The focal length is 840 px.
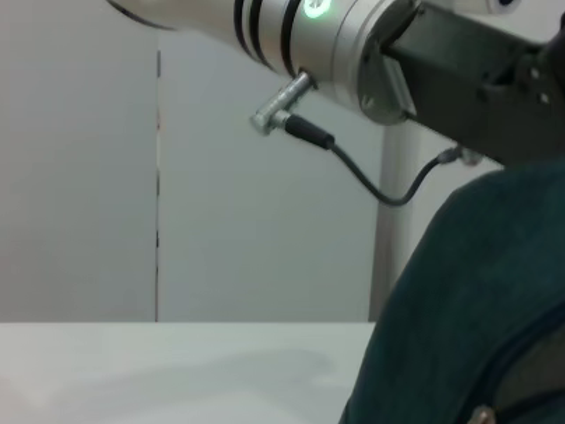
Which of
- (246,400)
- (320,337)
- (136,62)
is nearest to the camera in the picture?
(246,400)

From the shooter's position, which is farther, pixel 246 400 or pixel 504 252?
pixel 246 400

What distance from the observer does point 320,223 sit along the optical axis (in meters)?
1.51

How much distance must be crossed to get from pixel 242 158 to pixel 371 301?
0.37 meters

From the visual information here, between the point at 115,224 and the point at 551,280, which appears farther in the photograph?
the point at 115,224

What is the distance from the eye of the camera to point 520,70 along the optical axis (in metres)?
0.30

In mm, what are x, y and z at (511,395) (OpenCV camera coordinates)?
(66, 53, 242)

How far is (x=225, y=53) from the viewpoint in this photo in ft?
4.68

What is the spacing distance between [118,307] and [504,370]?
1.34m

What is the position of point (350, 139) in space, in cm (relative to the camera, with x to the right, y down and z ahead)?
(11.4, -12.2, 142.9)

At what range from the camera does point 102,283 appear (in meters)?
1.52

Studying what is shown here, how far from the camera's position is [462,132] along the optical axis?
347mm

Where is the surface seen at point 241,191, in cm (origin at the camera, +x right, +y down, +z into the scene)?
(-7.2, -3.7, 149.1)

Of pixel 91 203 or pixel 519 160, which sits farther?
pixel 91 203

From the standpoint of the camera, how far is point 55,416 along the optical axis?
54.0 centimetres

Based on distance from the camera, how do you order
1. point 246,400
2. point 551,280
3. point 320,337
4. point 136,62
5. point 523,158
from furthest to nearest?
point 136,62 > point 320,337 > point 246,400 > point 523,158 > point 551,280

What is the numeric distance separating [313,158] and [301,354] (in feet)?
2.70

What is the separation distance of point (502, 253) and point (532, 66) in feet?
0.25

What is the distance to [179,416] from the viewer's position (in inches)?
21.86

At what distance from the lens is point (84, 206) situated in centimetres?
148.3

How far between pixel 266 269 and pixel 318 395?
0.94 metres

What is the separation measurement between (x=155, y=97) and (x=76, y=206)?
0.24m

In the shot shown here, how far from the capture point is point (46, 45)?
1417mm
